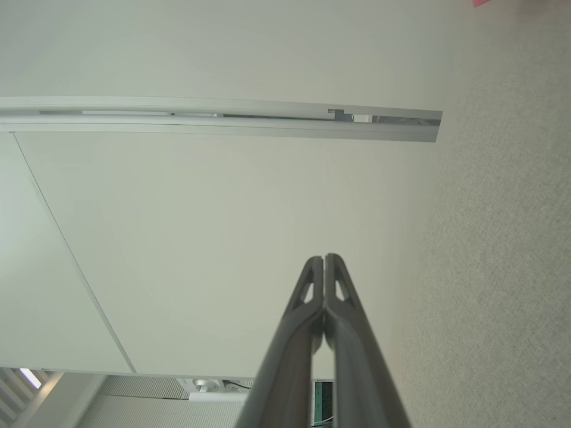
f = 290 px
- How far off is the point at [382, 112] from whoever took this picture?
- 25.8 inches
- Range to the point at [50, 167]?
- 32.3 inches
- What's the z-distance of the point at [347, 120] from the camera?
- 26.7 inches
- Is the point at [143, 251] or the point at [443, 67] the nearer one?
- the point at [443, 67]
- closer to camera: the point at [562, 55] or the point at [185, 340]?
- the point at [562, 55]
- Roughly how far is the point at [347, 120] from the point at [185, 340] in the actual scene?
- 35.9 inches
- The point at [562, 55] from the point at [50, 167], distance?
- 39.8 inches
